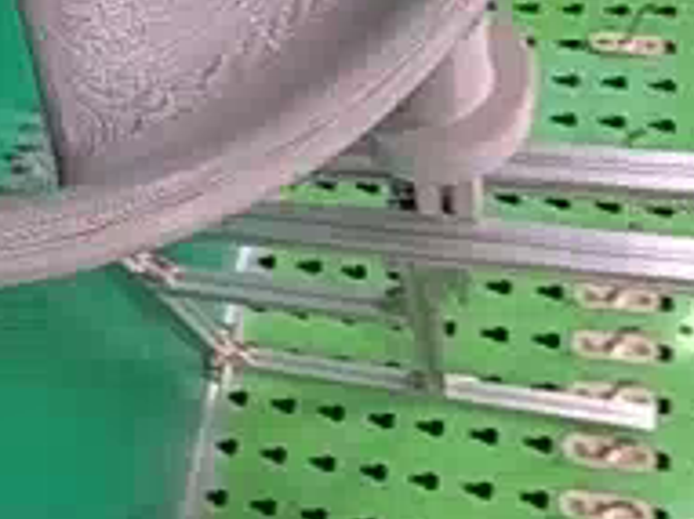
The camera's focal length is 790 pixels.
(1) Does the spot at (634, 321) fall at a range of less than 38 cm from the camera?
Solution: Nope.
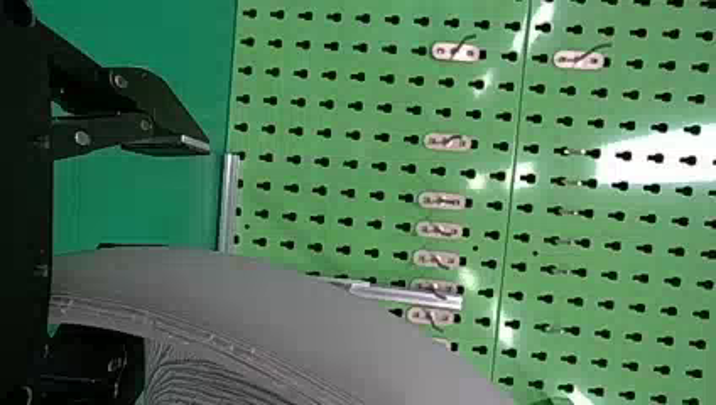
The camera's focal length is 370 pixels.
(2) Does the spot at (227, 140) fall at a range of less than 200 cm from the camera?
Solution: Yep.
